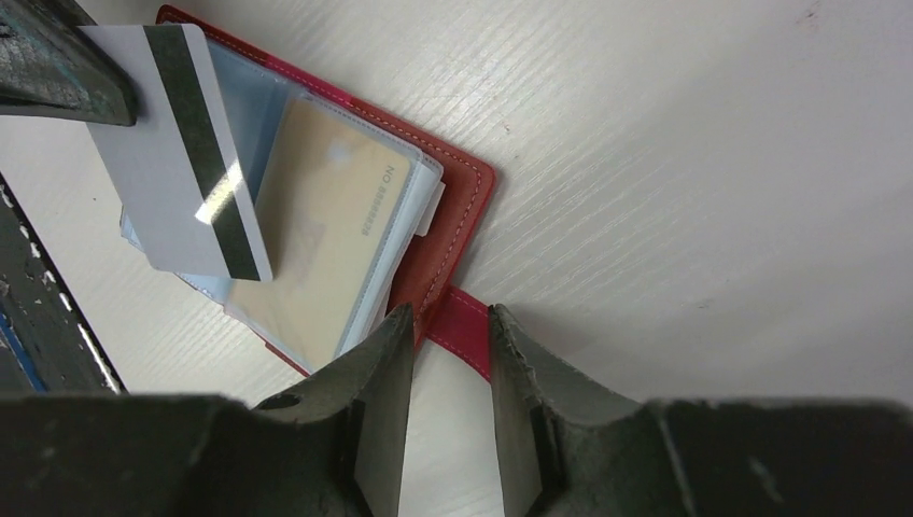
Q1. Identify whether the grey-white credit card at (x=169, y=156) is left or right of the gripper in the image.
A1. left

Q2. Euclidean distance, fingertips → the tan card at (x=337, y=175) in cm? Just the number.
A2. 6.0

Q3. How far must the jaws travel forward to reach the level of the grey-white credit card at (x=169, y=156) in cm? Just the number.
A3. 4.2

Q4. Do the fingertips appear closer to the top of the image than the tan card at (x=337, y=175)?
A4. no

